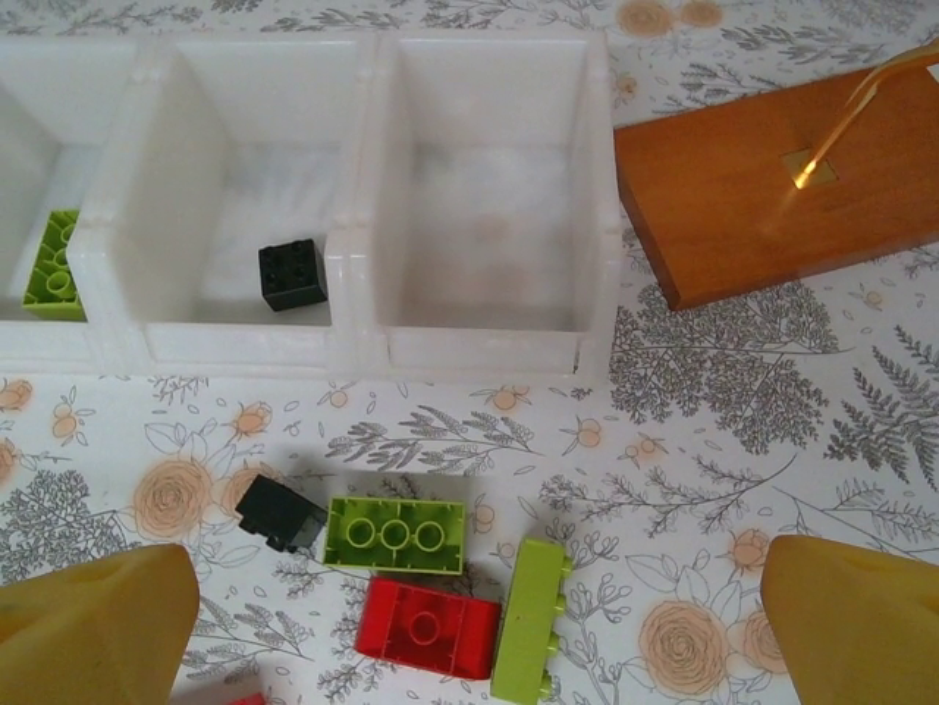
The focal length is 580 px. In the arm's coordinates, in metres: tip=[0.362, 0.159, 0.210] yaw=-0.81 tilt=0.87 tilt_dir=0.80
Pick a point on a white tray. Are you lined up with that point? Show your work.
White tray: pixel (352, 279)
Going straight down, the gripper lands at: (501, 598)
Gap right in the picture ≈ -0.060 m
Gap up in the picture ≈ 0.132 m
Picture right, in the arm's axes = (cos(yaw), sin(yaw)) = (cos(-0.81), sin(-0.81)) = (0.689, -0.724)
Picture up, in the arm's axes = (-sin(yaw), cos(yaw)) = (0.724, 0.689)
Move = gap right × picture right + gap up × picture up = -0.060 × (0.689, -0.724) + 0.132 × (0.724, 0.689) = (0.054, 0.134) m
New position = tip + move = (0.362, 0.159) + (0.054, 0.134) = (0.416, 0.293) m
Distance to move = √(0.054² + 0.134²) = 0.144 m
Lined up (within 0.02 m)? 0.144 ≥ 0.02, so no
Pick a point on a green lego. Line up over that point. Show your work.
Green lego: pixel (52, 265)
Going straight down, the gripper lands at: (501, 598)
Gap right in the picture ≈ -0.254 m
Gap up in the picture ≈ 0.183 m
Picture right, in the arm's axes = (cos(yaw), sin(yaw)) = (cos(-0.81), sin(-0.81)) = (0.689, -0.724)
Picture up, in the arm's axes = (-sin(yaw), cos(yaw)) = (0.724, 0.689)
Move = gap right × picture right + gap up × picture up = -0.254 × (0.689, -0.724) + 0.183 × (0.724, 0.689) = (-0.043, 0.310) m
New position = tip + move = (0.362, 0.159) + (-0.043, 0.310) = (0.319, 0.469) m
Distance to move = √((-0.043)² + 0.310²) = 0.313 m
Lined up to begin with (within 0.02 m)? 0.313 ≥ 0.02, so no
